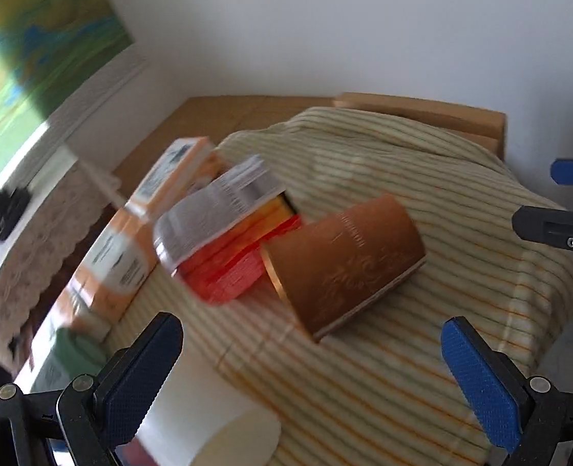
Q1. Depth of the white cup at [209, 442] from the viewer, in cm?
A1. 12.2

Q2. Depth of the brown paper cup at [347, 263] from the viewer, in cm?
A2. 16.5

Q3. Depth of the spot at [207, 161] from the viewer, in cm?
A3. 35.0

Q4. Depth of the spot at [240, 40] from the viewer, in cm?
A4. 104.3

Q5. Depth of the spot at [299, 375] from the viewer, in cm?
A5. 19.7

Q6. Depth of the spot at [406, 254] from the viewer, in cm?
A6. 17.0

